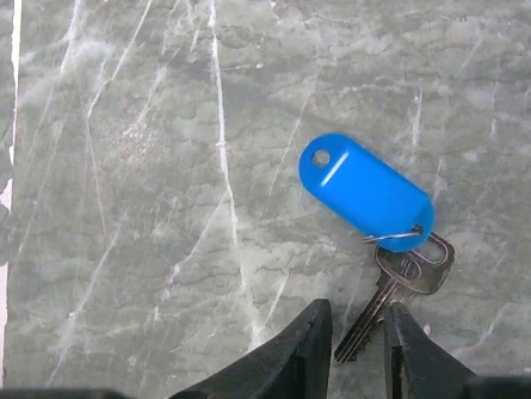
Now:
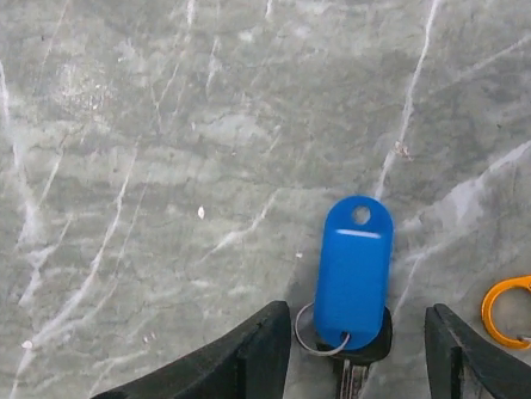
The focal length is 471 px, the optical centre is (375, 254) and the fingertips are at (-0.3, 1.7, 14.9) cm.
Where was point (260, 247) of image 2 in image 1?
[488, 363]
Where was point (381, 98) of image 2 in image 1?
out of view
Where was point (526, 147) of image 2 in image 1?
out of view
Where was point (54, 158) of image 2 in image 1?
[280, 278]
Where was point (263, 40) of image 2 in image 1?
[487, 158]
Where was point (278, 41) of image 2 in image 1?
[503, 159]
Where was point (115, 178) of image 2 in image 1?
[340, 297]
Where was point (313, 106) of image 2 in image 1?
out of view
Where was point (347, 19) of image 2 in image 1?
out of view
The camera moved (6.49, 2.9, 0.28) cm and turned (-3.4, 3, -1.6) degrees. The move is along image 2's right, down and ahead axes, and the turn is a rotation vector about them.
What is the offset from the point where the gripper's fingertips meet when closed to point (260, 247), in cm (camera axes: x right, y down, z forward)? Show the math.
In image 1: (488, 363)
Lens distortion: small
Corrected for the turn = (488, 363) rotated by (3.4, -3, 1.6) degrees = (458, 336)
Disparity in x = 458 - 260 = 198 px
Pixels from centre = 458 - 375 = 83 px
Depth = (focal length * move right - pixels from centre * move ahead) / disparity = (471 * 6.49 - 83 * 0.28) / 198 = (3056.79 - 23.24) / 198 = 3033.55 / 198 = 15.3 cm
Right of the camera = (x - centre x) * depth / focal length = (260 - 375) * 15.3 / 471 = -3.7 cm
Down from the camera = (y - centre y) * depth / focal length = (247 - 254) * 15.3 / 471 = -0.2 cm
Offset = (right, down, depth) - fingertips = (-3.7, -0.2, 15.3) - (-0.3, 1.7, 14.9) = (-3.4, -1.9, 0.4) cm
Between the fingers? no
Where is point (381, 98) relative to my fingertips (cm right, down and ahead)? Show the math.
In image 1: out of view, so can't triangulate
Depth by eye: about 14.9 cm
Right of the camera = (x - centre x) * depth / focal length = (381 - 375) * 14.9 / 471 = 0.2 cm
Down from the camera = (y - centre y) * depth / focal length = (98 - 254) * 14.9 / 471 = -4.9 cm
Offset = (right, down, depth) - fingertips = (0.2, -4.9, 14.9) - (-0.3, 1.7, 14.9) = (0.5, -6.6, 0.0) cm
Between the fingers? no
